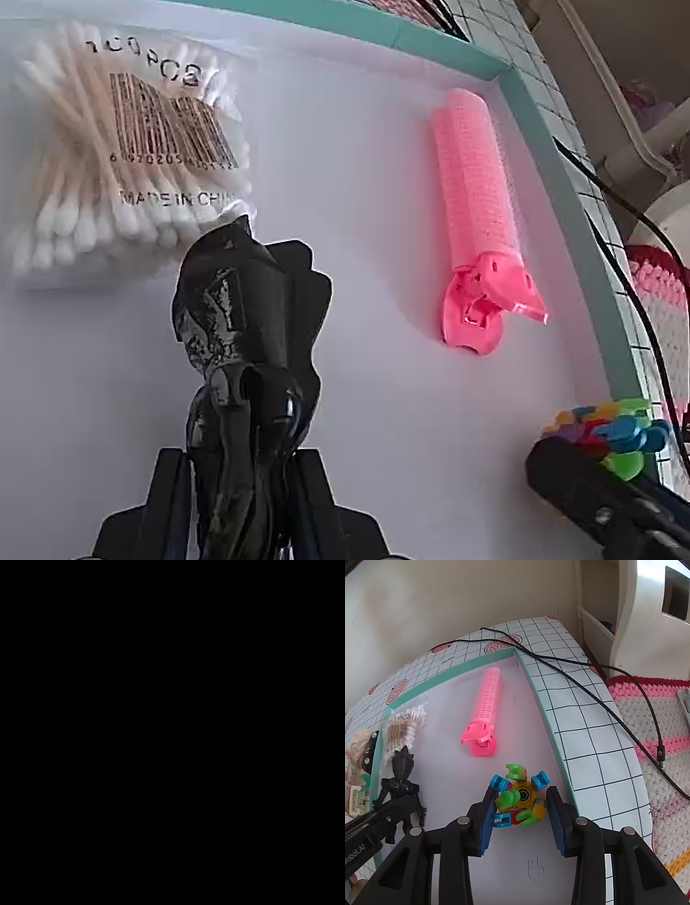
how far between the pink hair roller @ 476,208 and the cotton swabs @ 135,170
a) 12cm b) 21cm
a) 12cm
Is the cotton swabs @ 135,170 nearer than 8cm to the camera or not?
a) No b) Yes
a) No
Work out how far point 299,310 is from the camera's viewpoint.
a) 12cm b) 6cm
a) 12cm
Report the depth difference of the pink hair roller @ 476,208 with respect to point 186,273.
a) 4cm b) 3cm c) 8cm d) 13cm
c) 8cm
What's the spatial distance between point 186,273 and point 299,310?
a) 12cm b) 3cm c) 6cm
b) 3cm
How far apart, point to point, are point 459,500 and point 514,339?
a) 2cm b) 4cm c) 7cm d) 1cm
c) 7cm
